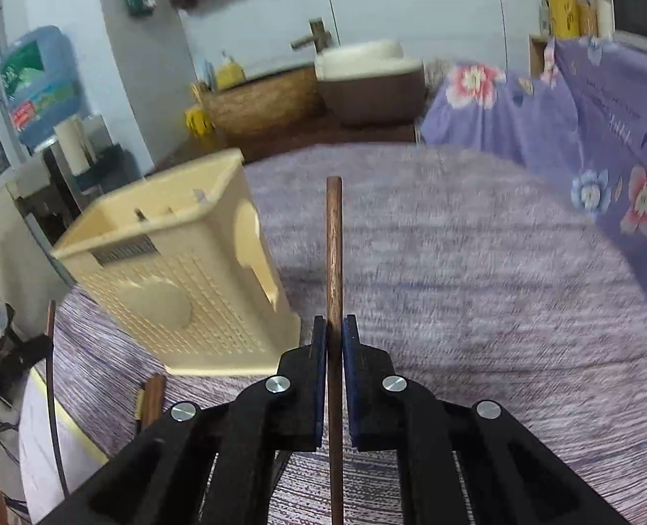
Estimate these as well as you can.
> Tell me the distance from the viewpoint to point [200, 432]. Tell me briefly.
0.066 meters.
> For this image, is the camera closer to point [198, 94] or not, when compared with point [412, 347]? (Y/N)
N.
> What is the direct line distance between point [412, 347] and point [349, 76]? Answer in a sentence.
It comes to 0.521 meters.
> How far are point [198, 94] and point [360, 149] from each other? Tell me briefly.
Straight line: 0.854 meters.
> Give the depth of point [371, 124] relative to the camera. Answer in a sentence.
I'd say 0.606 meters.
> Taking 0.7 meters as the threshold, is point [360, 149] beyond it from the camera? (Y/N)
N.
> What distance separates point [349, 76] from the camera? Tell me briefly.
Estimated at 0.518 meters.
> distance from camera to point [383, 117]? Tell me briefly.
0.583 meters or so.
